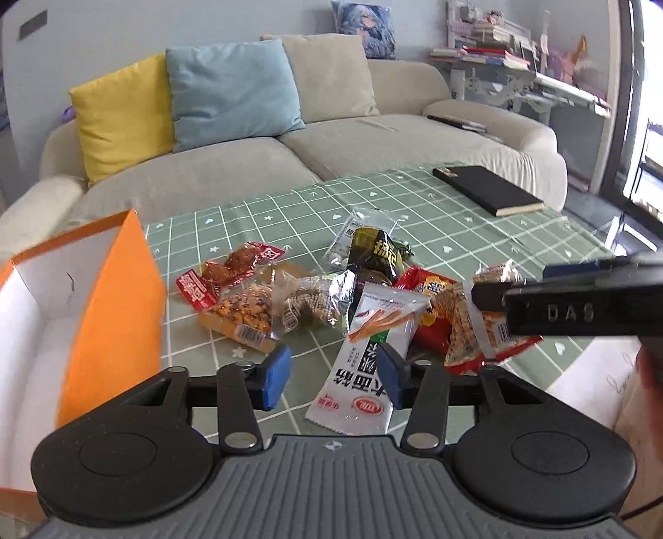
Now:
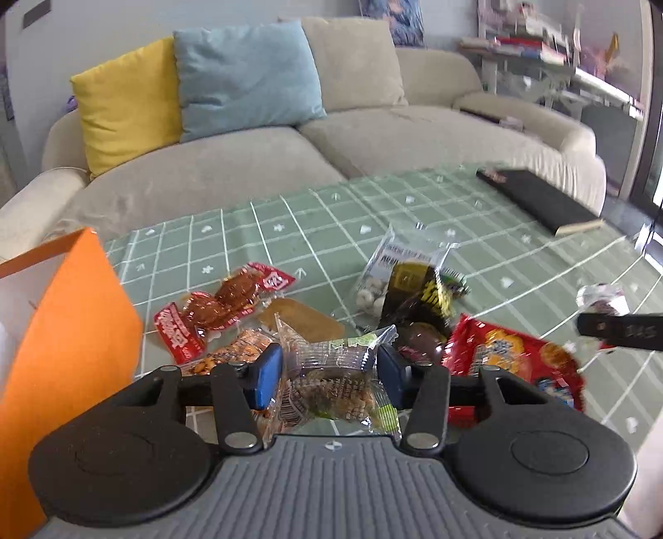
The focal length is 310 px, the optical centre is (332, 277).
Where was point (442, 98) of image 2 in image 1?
[411, 106]
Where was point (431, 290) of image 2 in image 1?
[381, 246]
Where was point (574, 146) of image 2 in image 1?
[533, 145]
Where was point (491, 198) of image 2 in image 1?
[442, 190]
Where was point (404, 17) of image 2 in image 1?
[376, 31]
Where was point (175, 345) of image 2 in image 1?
[194, 299]
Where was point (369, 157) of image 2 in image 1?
[342, 162]
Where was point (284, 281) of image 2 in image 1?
[276, 253]
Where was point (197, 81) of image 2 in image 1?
[188, 95]
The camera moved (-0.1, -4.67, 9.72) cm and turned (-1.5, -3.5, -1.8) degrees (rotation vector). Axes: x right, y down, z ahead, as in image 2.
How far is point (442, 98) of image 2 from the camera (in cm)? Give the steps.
Match in image 1: (411, 106)
Lens distortion: too large to triangulate
Depth by eye: about 111.0 cm
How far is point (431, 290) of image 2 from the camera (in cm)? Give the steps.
Match in image 1: (381, 246)
Lens distortion: small
With the camera's turn undone = (381, 246) rotated by (1.5, 3.5, 1.8) degrees = (402, 239)
Shift in y = 239 - 290 = -51 px
Pixels from centre = 239 - 277 = -38 px
Depth = (focal length * move down - pixels from centre * move ahead) / shift = (310 * (-4.67) - (-38) * 9.72) / (-51) = (-1447.7 - (-369.36)) / (-51) = -1078.34 / (-51) = 21.1 cm
